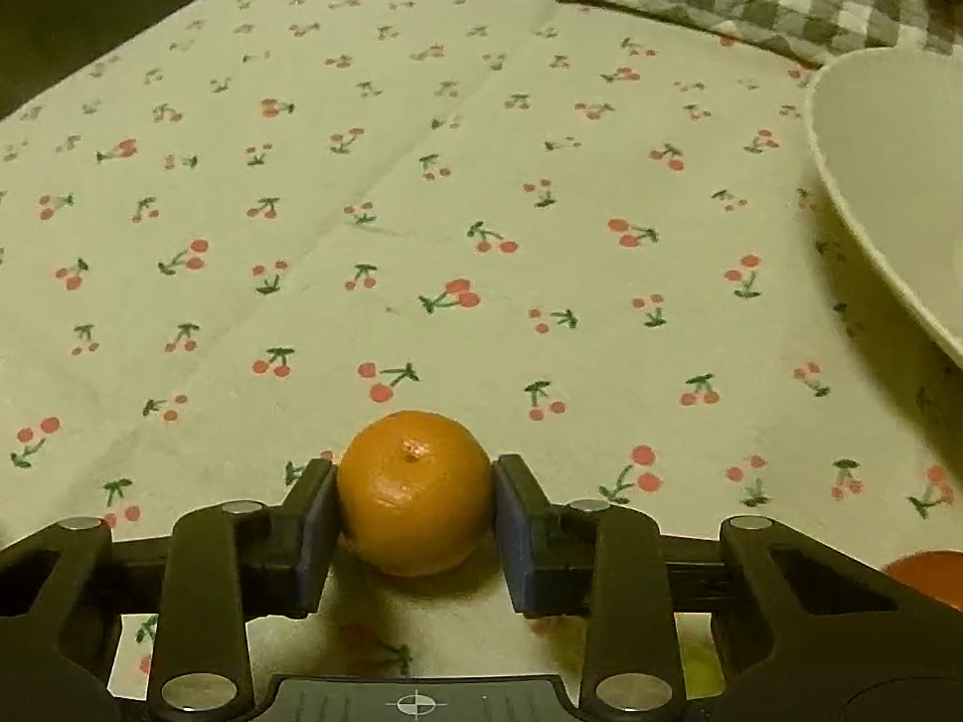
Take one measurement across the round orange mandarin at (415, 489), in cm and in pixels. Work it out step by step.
Real span ~ 3.2 cm
Edge pixels: (415, 411), (415, 579)
Span in pixels = 579 - 411 = 168 px
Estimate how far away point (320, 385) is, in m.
0.202
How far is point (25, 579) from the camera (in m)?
0.078
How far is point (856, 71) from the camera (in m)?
0.237
